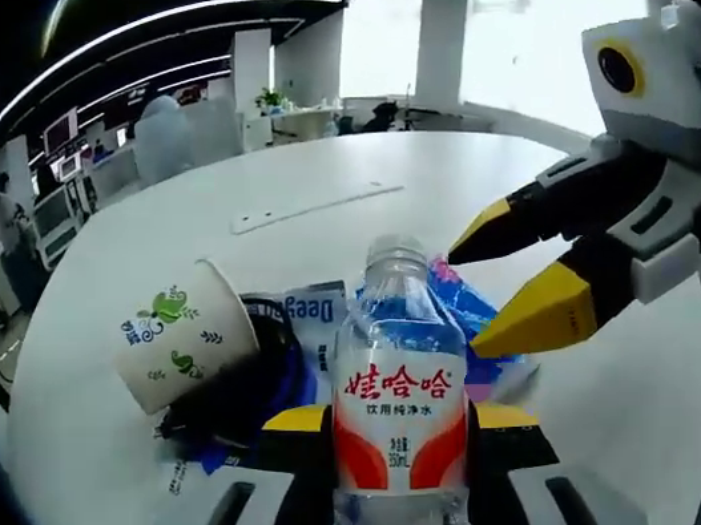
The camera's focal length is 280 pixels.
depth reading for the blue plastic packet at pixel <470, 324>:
15.8 cm
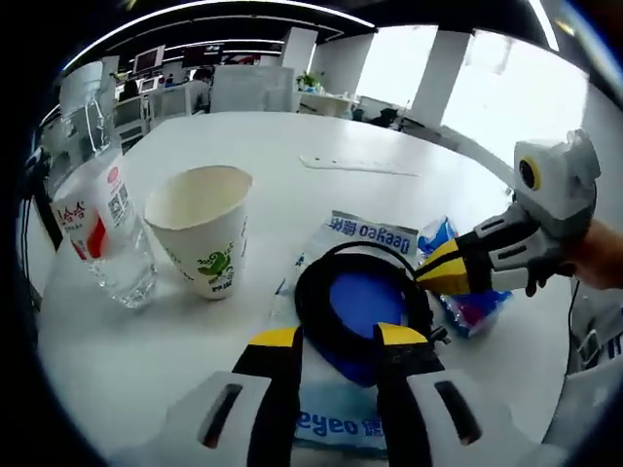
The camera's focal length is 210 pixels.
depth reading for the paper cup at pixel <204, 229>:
8.8 cm
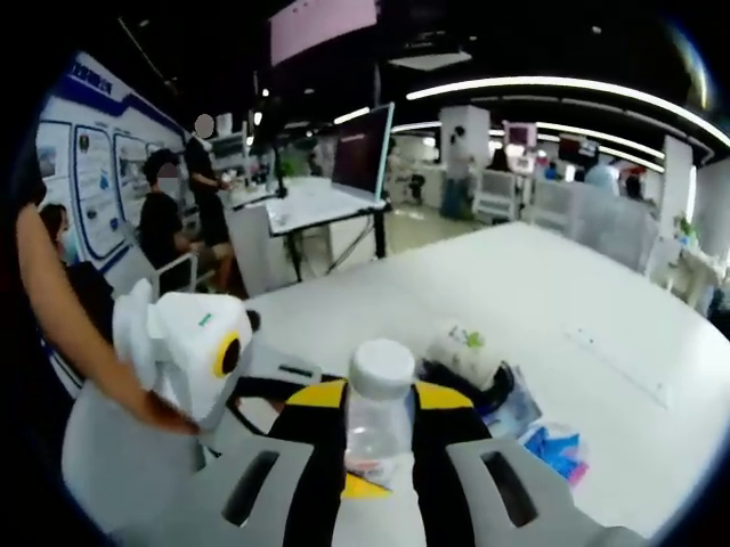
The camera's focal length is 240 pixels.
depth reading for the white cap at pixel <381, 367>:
10.7 cm
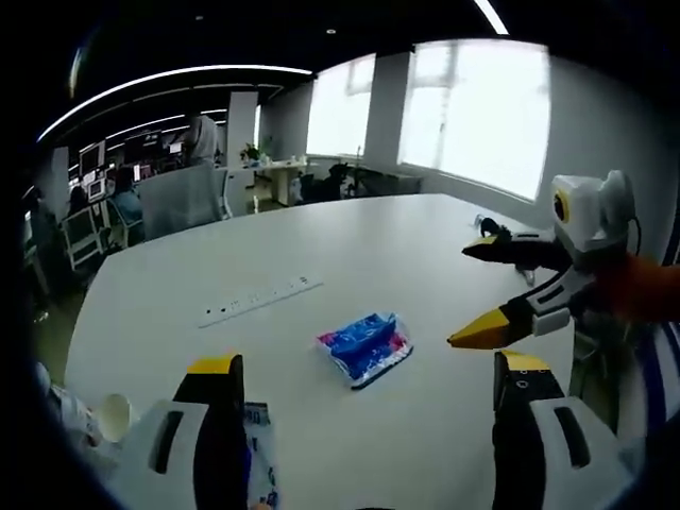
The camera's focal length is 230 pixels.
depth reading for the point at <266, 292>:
44.9 cm
